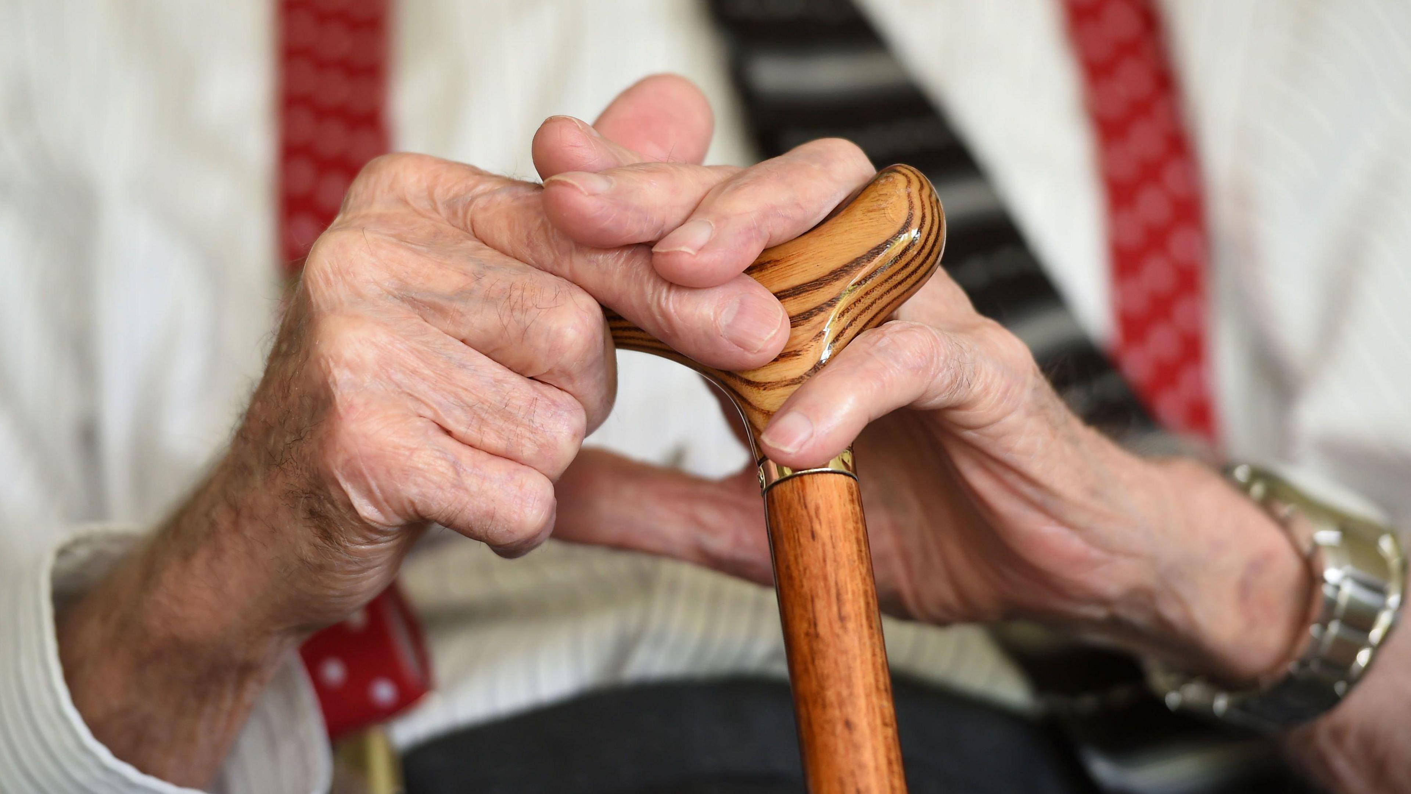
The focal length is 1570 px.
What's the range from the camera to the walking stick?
around 15.1 in
